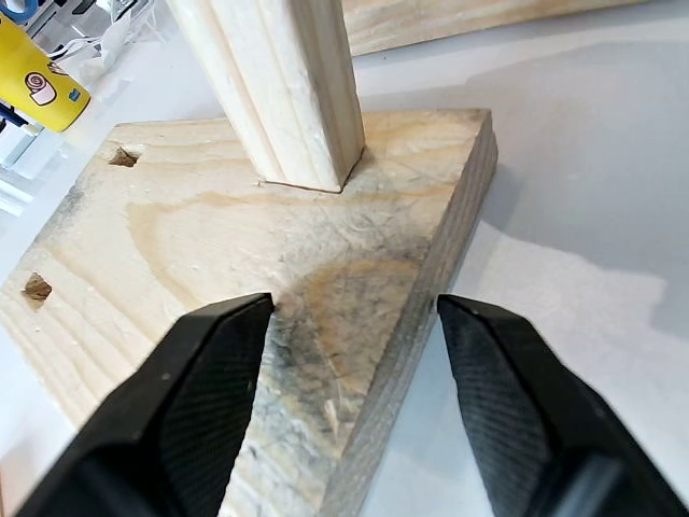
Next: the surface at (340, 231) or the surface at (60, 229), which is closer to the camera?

surface at (340, 231)

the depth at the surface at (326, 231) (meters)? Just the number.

0.108

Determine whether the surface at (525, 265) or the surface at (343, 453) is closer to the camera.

surface at (343, 453)

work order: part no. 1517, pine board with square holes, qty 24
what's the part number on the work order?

part no. 1517

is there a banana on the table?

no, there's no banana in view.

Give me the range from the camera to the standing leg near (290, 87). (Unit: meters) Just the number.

0.090

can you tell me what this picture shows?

two black ridged gripper fingers are reaching toward a light wooden board with square holes and a wooden post standing on it, on a white surface with a yellow item in the corner.

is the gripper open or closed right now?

the gripper is open, with a gap between its two black fingers.

